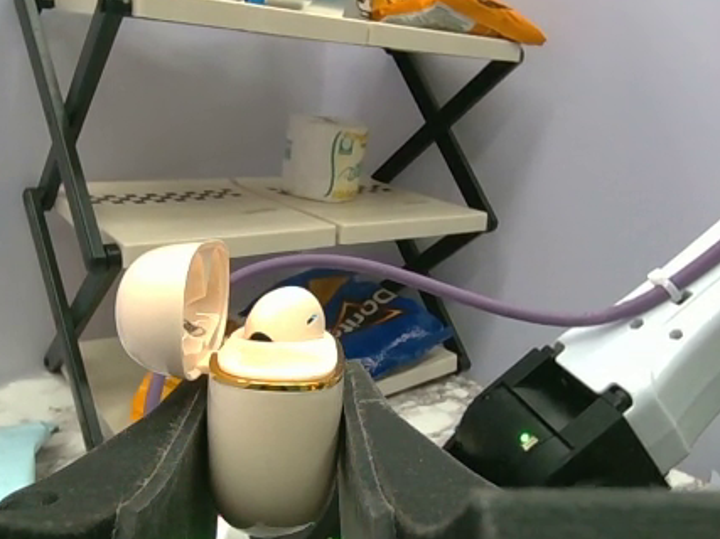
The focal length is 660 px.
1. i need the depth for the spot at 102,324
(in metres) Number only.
0.82
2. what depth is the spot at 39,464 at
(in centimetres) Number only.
61
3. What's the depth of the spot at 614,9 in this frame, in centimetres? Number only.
80
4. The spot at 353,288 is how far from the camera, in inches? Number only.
37
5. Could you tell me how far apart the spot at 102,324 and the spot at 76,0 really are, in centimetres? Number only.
39
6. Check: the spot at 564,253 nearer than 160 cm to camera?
yes
